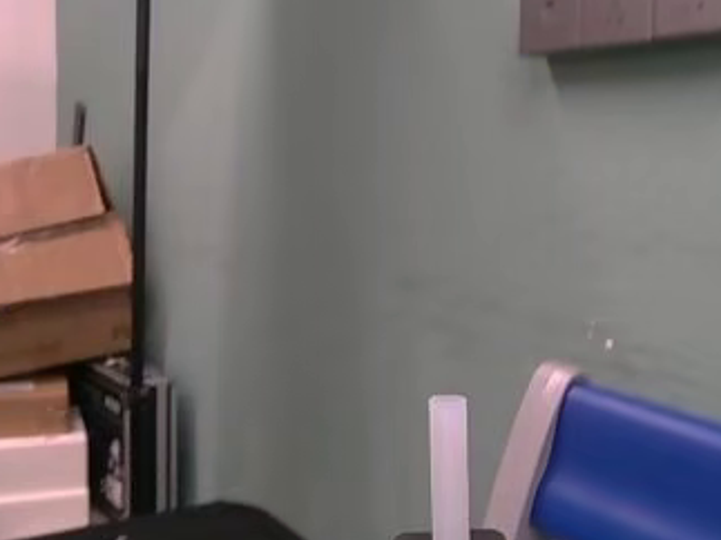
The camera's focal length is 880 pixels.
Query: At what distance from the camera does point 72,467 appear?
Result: 1.77 metres
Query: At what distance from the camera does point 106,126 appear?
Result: 2.26 metres
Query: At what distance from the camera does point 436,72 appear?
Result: 1.09 metres
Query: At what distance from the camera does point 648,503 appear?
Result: 0.36 metres
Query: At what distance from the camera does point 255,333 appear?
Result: 1.56 metres
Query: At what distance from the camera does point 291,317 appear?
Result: 1.44 metres
